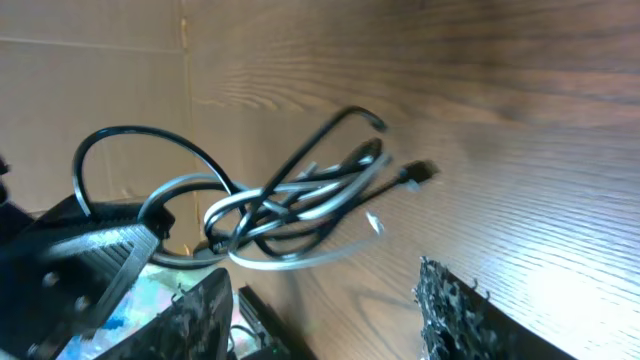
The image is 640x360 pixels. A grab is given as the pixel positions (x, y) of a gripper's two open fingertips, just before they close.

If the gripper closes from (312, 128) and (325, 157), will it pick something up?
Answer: Yes

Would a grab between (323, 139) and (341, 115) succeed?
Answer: No

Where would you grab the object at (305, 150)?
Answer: [[317, 129], [325, 149]]

